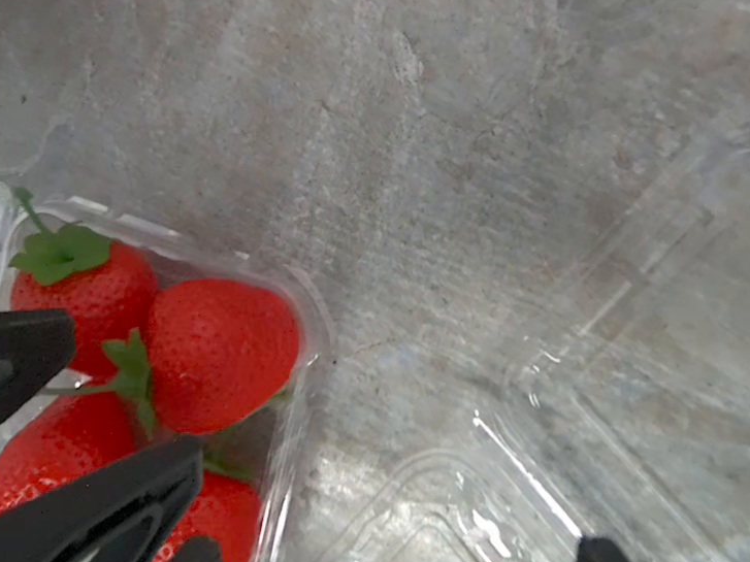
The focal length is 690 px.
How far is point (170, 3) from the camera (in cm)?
22.4
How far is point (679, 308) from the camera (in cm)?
17.9
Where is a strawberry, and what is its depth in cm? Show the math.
Position in the image: (93, 275)
Edges: (12, 259), (138, 328)
Apparent span = √((138 - 12)² + (328 - 259)²) = 144 px
Real span ≈ 3.9 cm
Depth = focal length · real span / apparent span = 690 · 3.9 / 144 = 18.7 cm
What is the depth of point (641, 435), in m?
0.181
